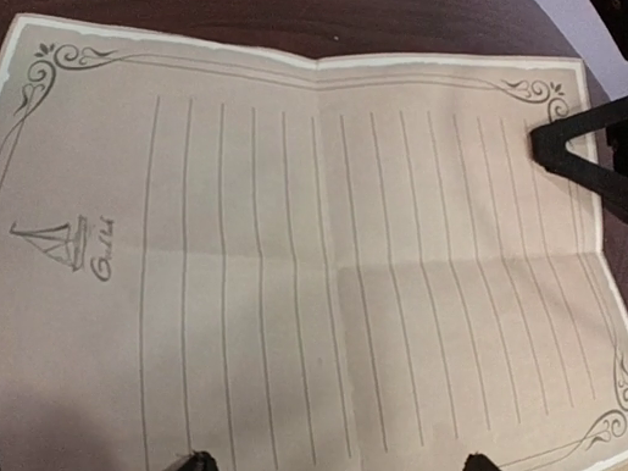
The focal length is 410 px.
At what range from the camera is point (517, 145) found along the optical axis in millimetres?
166

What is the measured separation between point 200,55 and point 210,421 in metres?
0.137

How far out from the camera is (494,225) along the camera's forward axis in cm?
16.3

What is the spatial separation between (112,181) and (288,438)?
0.095 metres

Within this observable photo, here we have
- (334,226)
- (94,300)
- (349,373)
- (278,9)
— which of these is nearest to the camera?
(94,300)

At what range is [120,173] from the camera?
121 millimetres

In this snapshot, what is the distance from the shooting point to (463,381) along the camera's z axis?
134 millimetres

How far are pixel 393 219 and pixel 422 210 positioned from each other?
1.3 cm

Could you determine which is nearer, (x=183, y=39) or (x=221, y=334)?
(x=221, y=334)

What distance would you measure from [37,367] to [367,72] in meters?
0.172

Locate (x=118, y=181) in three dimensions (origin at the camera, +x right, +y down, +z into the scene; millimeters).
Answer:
(-62, -18, 120)

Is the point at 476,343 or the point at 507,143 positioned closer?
the point at 476,343

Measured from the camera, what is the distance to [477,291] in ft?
0.495

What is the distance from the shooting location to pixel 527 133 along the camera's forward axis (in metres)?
0.164

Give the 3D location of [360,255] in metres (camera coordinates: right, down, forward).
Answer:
(0.017, 0.007, 0.148)

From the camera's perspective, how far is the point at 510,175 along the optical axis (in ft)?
0.544

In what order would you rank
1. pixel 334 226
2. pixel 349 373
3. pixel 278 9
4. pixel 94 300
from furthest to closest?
pixel 278 9, pixel 334 226, pixel 349 373, pixel 94 300

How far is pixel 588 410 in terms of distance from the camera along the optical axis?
130 mm

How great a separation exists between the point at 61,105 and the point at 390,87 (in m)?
0.135

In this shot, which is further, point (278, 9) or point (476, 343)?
point (278, 9)

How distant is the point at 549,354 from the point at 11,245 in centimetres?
19.2

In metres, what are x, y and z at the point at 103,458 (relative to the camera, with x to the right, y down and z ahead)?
(-0.056, 0.056, 0.086)

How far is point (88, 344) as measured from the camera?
97mm
